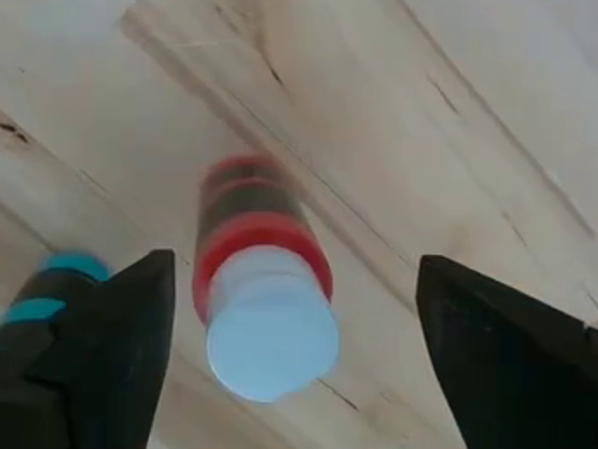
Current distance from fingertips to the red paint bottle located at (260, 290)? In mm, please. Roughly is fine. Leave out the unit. 8
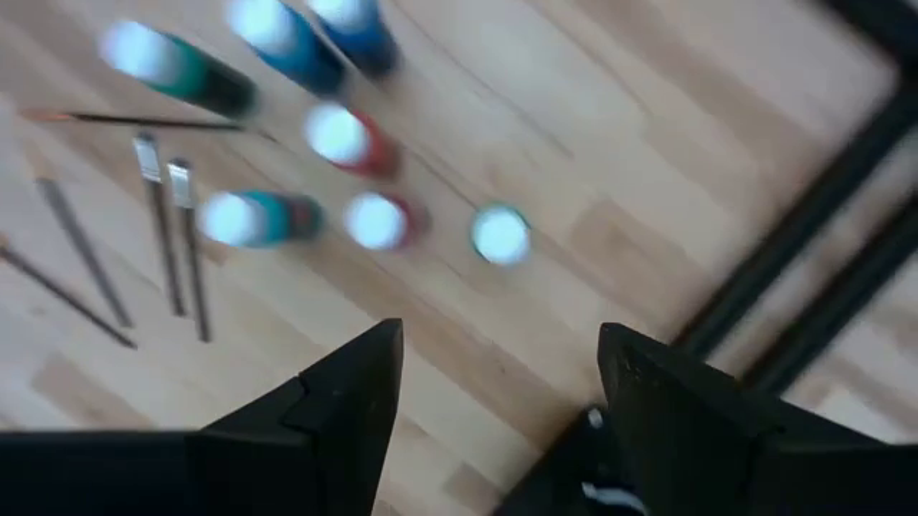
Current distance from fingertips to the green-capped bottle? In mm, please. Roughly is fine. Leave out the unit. 132
